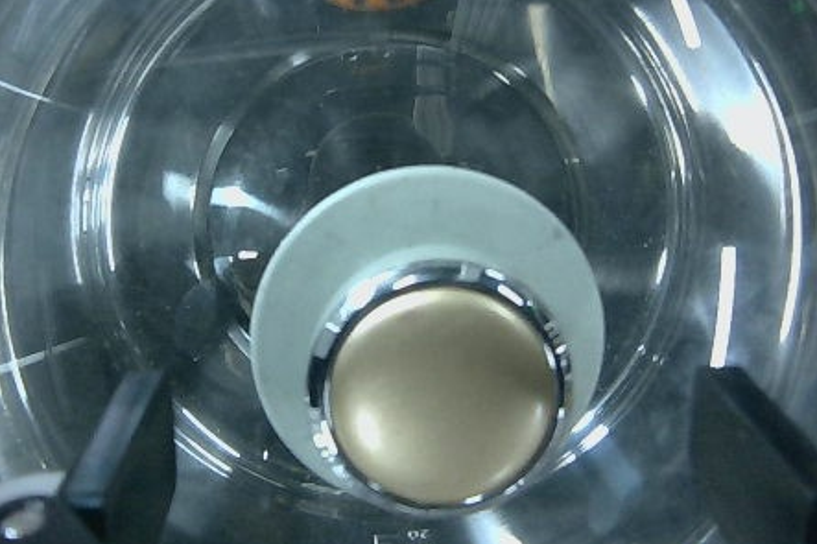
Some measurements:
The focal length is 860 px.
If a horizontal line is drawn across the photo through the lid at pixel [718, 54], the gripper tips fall below it.
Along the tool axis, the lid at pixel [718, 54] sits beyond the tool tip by 0.064 m.
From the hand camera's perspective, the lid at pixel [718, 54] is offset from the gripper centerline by 0.059 m up.
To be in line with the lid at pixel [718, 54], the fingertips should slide 0.072 m right.
